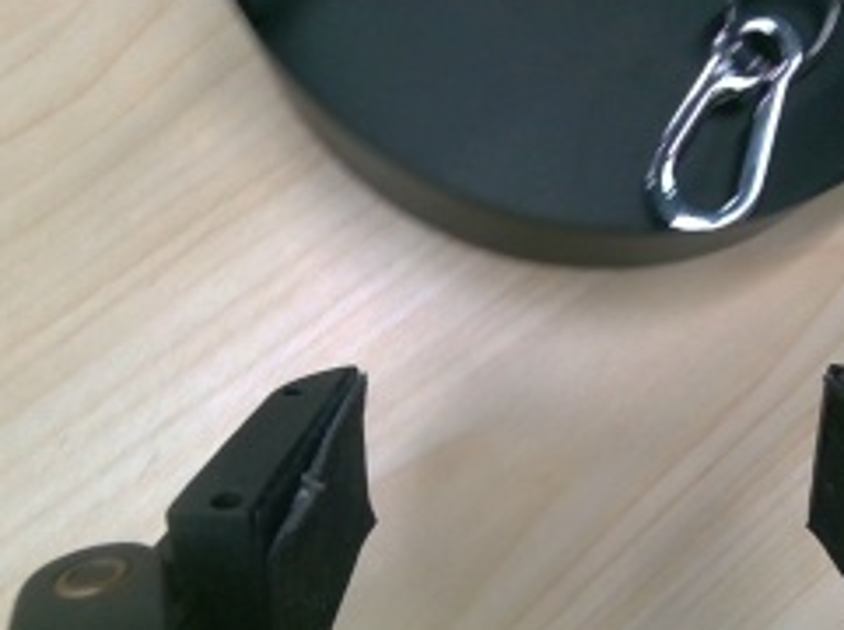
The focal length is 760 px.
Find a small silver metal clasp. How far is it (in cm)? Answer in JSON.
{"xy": [751, 64], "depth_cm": 16.3}
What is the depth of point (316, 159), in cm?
15.4
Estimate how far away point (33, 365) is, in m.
0.146
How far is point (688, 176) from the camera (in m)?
0.160
